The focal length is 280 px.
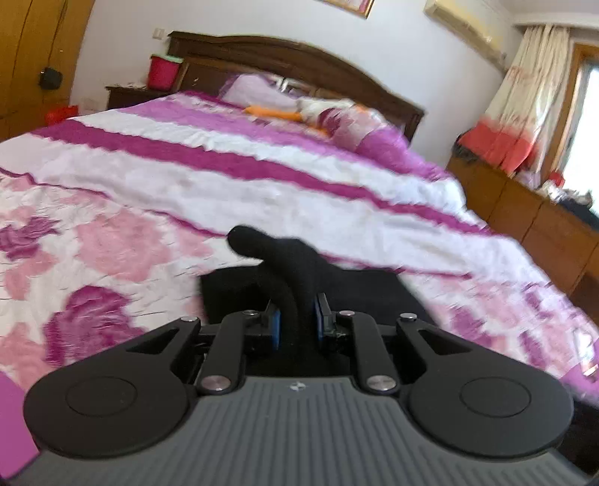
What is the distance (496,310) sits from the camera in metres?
0.374

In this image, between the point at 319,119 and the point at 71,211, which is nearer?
the point at 71,211

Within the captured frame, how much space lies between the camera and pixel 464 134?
2122mm

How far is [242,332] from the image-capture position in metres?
0.087

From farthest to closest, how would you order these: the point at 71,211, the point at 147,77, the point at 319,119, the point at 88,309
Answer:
the point at 147,77 > the point at 319,119 > the point at 71,211 > the point at 88,309

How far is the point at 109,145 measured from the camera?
49.2 centimetres

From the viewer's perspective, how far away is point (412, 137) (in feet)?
6.999

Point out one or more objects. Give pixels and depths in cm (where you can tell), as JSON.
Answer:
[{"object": "red bin", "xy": [163, 71], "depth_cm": 152.3}, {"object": "black garment", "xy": [374, 295]}, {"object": "pink-and-white flowered quilt", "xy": [150, 194], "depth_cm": 34.8}, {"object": "dark wooden headboard", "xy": [300, 56], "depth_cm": 175.9}]

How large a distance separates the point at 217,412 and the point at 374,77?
2345mm

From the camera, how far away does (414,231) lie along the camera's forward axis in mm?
533

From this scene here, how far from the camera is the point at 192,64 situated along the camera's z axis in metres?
1.623

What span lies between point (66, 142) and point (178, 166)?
323mm

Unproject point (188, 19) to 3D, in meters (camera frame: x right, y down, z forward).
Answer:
(-0.831, -1.624, 1.519)

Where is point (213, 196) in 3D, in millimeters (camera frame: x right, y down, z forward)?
(-130, -58, 411)

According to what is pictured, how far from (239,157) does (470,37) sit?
246.6cm

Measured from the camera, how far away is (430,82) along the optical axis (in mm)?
1944

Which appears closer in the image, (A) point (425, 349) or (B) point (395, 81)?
(A) point (425, 349)

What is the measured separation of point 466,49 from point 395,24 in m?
0.738
